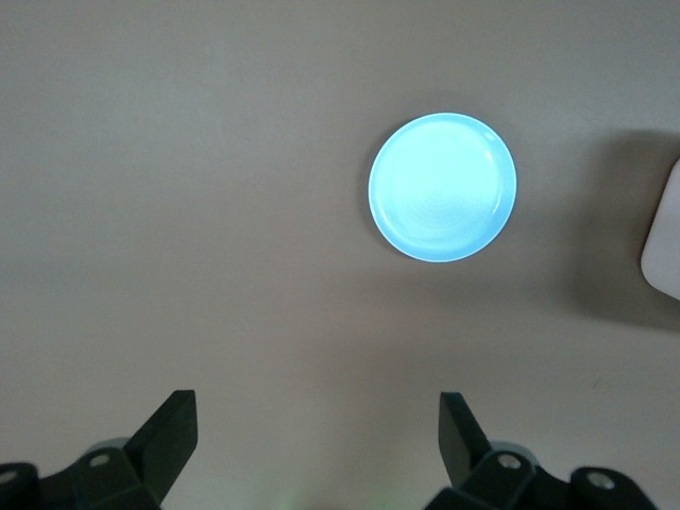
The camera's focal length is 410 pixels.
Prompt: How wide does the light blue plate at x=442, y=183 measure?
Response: 186 mm

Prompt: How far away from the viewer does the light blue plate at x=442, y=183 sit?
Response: 531 mm

